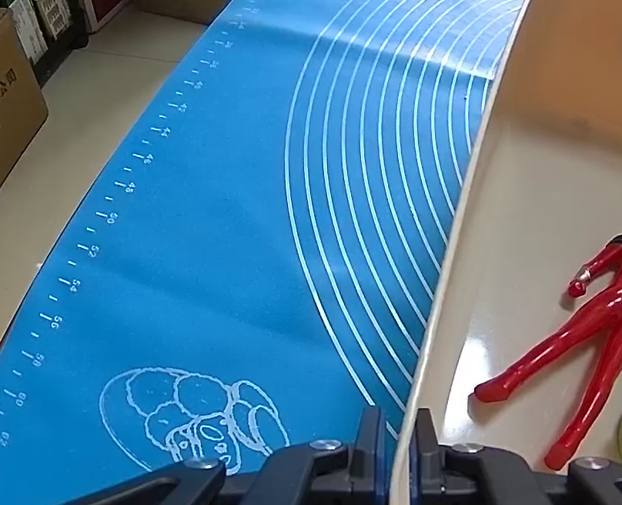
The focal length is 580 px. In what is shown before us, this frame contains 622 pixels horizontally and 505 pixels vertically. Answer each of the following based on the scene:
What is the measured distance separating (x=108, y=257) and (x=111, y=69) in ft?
2.828

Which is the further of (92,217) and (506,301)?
(92,217)

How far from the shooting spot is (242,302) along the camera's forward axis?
0.845 feet

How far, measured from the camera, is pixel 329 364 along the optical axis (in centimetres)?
24.2

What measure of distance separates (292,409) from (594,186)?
0.667 feet

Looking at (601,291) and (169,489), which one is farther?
(601,291)

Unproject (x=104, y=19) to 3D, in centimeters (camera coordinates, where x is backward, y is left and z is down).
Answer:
(-106.9, 44.1, -47.8)

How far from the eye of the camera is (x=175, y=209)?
0.284 metres

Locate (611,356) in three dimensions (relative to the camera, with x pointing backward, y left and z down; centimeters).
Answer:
(-22.5, -13.1, 4.6)

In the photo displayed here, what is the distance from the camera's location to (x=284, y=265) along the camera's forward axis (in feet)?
0.877

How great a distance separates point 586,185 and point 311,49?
187mm

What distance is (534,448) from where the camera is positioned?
8.58 inches

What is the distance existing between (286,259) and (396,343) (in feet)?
0.212

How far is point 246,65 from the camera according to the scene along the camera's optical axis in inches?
13.37

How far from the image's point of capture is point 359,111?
0.320 metres

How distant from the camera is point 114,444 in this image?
0.223 metres

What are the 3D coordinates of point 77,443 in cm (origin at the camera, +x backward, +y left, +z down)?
(-22.3, 10.3, 7.9)

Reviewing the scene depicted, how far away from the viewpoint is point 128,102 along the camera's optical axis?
0.959 m

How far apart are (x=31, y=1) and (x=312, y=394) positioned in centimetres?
95.6

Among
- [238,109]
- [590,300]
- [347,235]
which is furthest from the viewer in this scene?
[238,109]

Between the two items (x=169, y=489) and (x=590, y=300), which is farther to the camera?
(x=590, y=300)

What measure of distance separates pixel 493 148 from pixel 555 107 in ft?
0.171

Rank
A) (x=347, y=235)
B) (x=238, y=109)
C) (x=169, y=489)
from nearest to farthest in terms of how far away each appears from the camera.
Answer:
(x=169, y=489) → (x=347, y=235) → (x=238, y=109)
